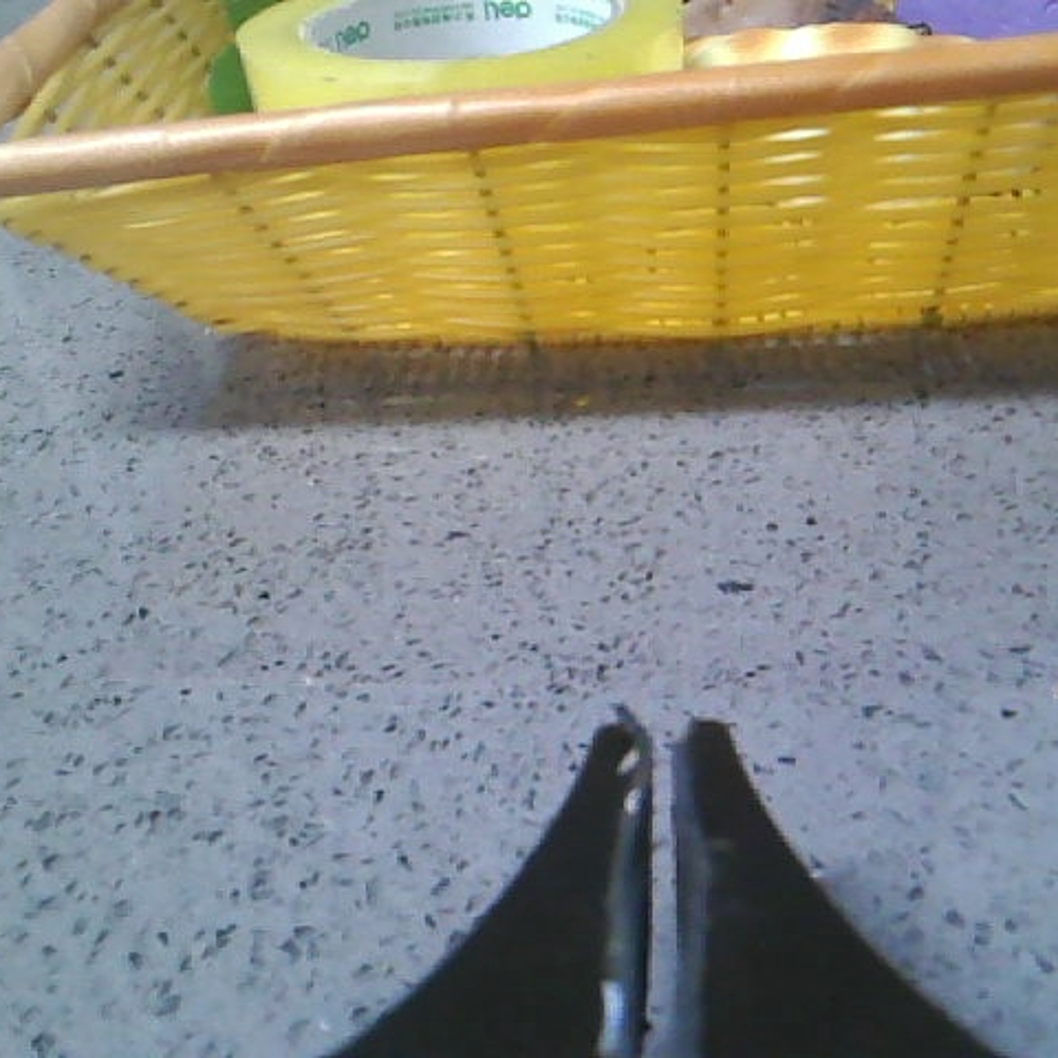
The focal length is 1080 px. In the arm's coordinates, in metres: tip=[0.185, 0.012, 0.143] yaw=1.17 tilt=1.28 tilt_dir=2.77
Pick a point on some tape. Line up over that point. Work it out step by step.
Tape: pixel (316, 54)
Spot straight below the gripper: (682, 977)
Error right in the picture ≈ -0.072 m
Error up in the picture ≈ 0.193 m
Picture right, in the arm's axes = (cos(yaw), sin(yaw)) = (cos(1.17), sin(1.17)) = (0.390, 0.921)
Picture up, in the arm's axes = (-sin(yaw), cos(yaw)) = (-0.921, 0.390)
Move = error right · picture right + error up · picture up = -0.072 · (0.390, 0.921) + 0.193 · (-0.921, 0.390) = (-0.206, 0.009) m
Target = tip + move = (0.185, 0.012) + (-0.206, 0.009) = (-0.021, 0.021) m
Distance to move = √((-0.206)² + 0.009²) = 0.206 m
Lined up before moving (within 0.02 m)? 0.206 ≥ 0.02, so no
